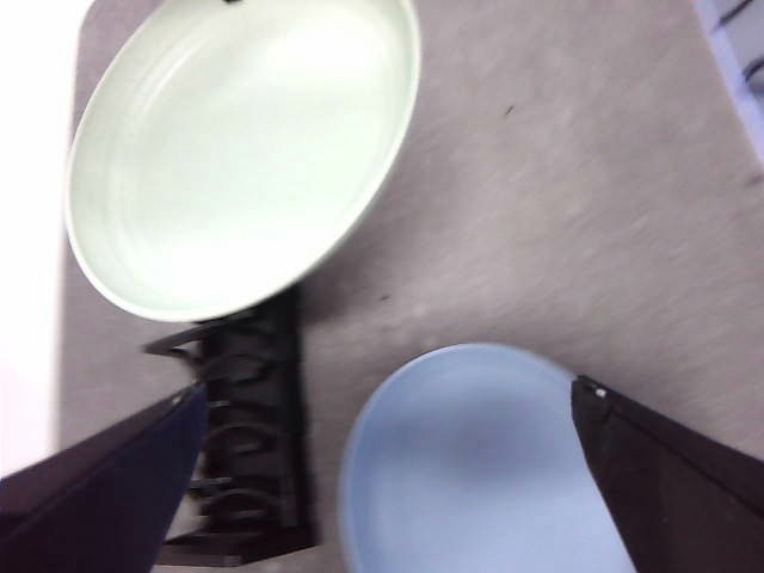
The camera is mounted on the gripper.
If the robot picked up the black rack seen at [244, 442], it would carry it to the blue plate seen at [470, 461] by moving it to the right in the frame.
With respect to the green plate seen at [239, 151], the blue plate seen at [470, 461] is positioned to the right in the frame.
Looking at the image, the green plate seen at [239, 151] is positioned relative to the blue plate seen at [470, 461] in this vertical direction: up.
